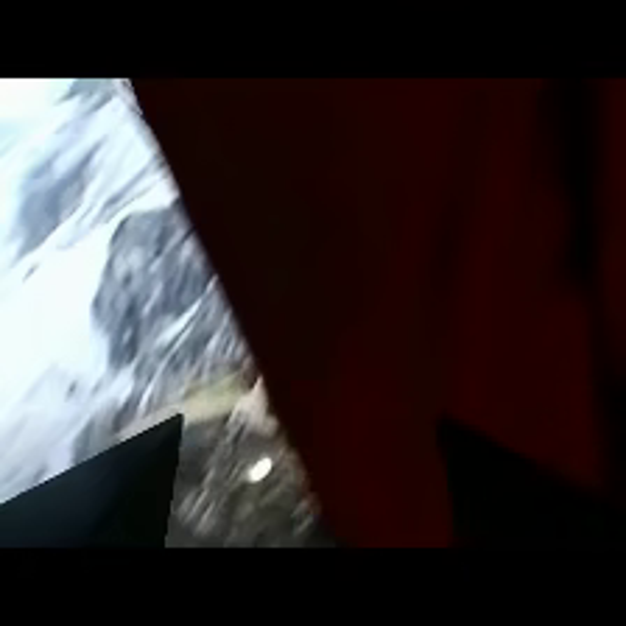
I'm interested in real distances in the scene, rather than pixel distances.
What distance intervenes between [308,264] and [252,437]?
0.06 metres

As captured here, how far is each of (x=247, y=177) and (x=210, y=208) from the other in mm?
14

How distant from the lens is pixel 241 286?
0.657ft

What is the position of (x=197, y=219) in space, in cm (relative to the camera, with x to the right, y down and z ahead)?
(-2.7, -3.0, 18.9)

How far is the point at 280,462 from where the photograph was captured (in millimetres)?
229

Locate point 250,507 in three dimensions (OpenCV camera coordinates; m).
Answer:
(-0.014, 0.062, 0.227)

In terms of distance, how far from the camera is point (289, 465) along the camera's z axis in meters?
0.23

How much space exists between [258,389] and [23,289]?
79 millimetres

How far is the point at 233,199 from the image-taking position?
0.19 m

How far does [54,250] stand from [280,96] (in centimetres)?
7.7

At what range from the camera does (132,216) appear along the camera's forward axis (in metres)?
0.19

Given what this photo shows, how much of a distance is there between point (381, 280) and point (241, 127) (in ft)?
0.23

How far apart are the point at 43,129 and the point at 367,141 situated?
0.10 metres

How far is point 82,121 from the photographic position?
17.4 cm

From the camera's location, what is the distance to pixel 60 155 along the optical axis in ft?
0.57

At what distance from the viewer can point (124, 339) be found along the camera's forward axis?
0.627ft

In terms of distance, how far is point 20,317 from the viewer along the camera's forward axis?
17.5 cm

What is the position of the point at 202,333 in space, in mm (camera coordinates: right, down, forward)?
(-27, 3, 203)
